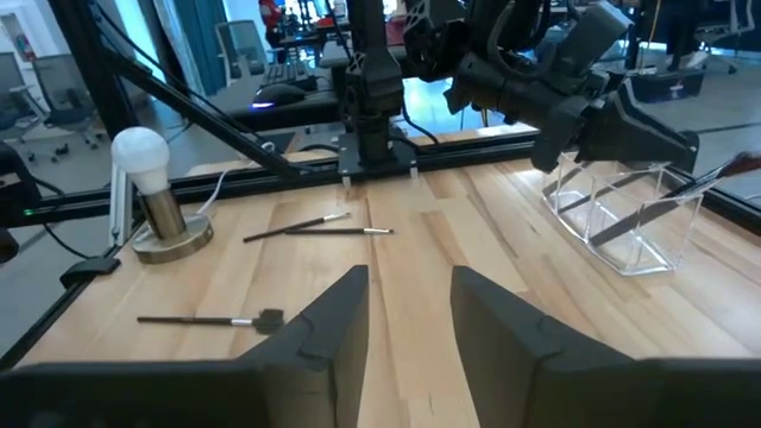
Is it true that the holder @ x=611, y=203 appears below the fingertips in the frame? no
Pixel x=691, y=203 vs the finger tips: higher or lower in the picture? higher
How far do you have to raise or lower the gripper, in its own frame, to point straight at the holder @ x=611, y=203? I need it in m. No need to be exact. 0.08 down
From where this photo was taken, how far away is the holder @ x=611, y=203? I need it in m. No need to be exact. 0.41
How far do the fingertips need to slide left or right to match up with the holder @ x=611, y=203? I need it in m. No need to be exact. 0.24 right
